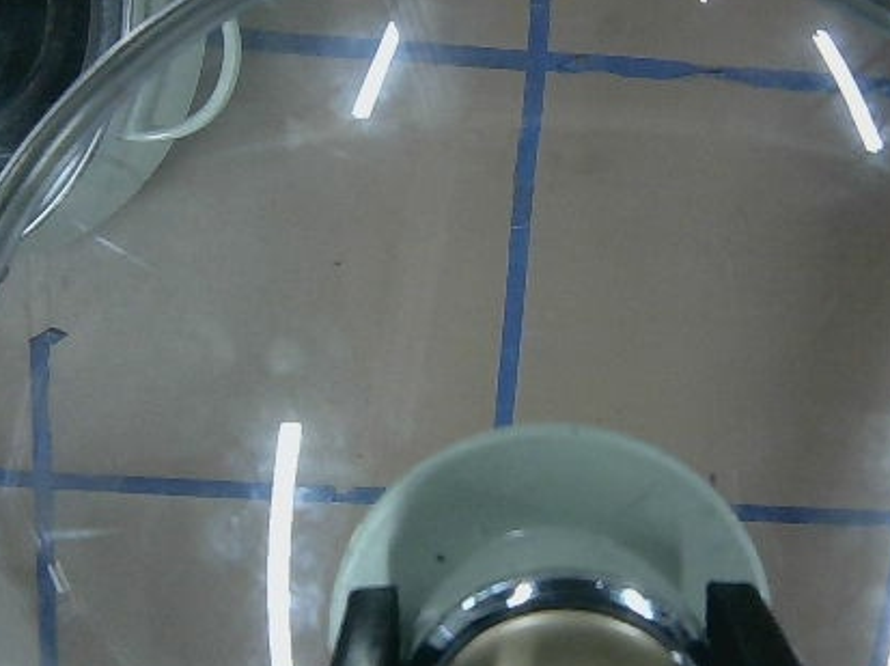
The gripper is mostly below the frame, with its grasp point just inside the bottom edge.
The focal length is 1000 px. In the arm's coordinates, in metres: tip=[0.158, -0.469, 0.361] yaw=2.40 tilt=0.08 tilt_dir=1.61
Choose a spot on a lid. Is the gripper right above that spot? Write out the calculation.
Lid: pixel (628, 167)
Going straight down, the gripper lands at: (550, 641)
Offset right in the image: about 0.085 m
Offset up in the image: about 0.055 m
Image right, in the arm's axes = (cos(yaw), sin(yaw)) = (cos(2.40), sin(2.40)) = (-0.737, 0.675)
Image up, in the arm's axes = (-sin(yaw), cos(yaw)) = (-0.675, -0.737)
Move = offset right * image right + offset up * image up = 0.085 * (-0.737, 0.675) + 0.055 * (-0.675, -0.737) = (-0.100, 0.017) m
New position = tip + move = (0.158, -0.469) + (-0.100, 0.017) = (0.058, -0.452) m
Length of the move = sqrt((-0.100)^2 + 0.017^2) = 0.101 m
Lined up (within 0.02 m)? 0.101 >= 0.02, so no
